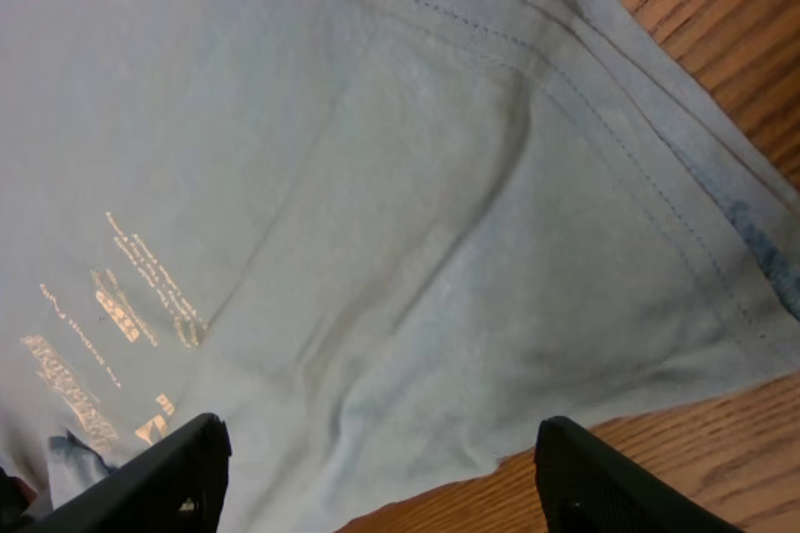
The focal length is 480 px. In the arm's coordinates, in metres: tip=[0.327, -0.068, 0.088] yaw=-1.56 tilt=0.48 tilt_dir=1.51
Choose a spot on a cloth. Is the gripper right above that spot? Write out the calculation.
Cloth: at (390, 227)
Spot straight below the gripper: (506, 268)
Offset right in the picture ~ -0.048 m
Offset up in the picture ~ 0.009 m
Picture right, in the arm's axes = (cos(yaw), sin(yaw)) = (cos(-1.56), sin(-1.56)) = (0.011, -1.000)
Picture up, in the arm's axes = (-sin(yaw), cos(yaw)) = (1.000, 0.011)
Move = offset right * picture right + offset up * picture up = -0.048 * (0.011, -1.000) + 0.009 * (1.000, 0.011) = (0.008, 0.048) m
Goal = tip + move = (0.327, -0.068) + (0.008, 0.048) = (0.335, -0.020) m
Distance to move = sqrt(0.008**2 + 0.048**2) = 0.049 m
Lined up (within 0.02 m)? 0.049 >= 0.02, so no
